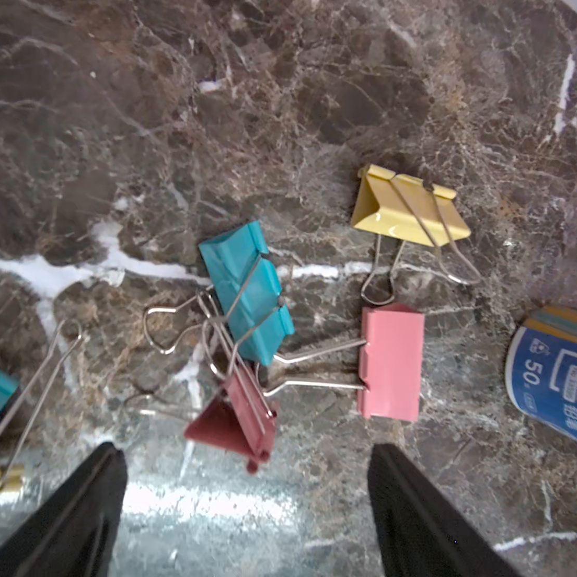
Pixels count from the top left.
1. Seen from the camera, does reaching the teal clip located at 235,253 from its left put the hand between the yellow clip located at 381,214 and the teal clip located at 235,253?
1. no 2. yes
1
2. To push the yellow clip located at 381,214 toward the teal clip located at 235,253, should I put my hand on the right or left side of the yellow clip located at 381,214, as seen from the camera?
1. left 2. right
2
